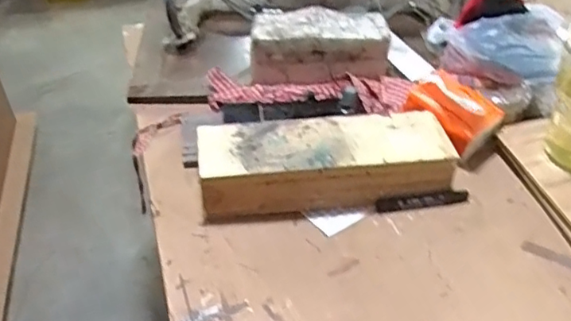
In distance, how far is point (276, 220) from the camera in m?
0.783

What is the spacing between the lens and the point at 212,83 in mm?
1015

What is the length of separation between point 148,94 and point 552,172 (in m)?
0.661

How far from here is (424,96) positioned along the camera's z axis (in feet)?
2.834

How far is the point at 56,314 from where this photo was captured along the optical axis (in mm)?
1809

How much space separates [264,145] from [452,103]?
11.15 inches

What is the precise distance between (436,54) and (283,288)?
597 millimetres

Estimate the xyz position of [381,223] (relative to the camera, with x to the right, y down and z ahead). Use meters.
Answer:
(0.129, 0.085, 0.779)

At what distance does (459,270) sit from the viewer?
0.717 metres

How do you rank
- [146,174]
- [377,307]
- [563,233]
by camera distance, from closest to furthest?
1. [377,307]
2. [563,233]
3. [146,174]

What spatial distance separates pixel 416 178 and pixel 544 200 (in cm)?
17.7

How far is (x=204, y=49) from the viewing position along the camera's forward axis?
1.147 m

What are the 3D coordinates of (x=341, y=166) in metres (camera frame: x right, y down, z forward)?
(0.073, 0.008, 0.755)

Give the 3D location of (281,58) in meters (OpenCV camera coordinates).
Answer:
(-0.007, -0.169, 0.958)

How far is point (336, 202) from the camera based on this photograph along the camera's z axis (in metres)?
0.789

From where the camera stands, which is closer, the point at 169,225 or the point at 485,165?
the point at 169,225

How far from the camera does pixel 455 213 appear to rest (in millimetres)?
792

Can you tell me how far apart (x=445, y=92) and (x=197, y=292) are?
1.476 ft

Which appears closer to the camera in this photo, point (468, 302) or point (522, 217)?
point (468, 302)

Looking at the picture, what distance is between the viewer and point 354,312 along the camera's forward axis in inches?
26.22

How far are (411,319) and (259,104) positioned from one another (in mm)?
442

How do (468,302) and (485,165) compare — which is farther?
(485,165)

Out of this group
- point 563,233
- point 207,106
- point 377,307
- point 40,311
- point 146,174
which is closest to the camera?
point 377,307
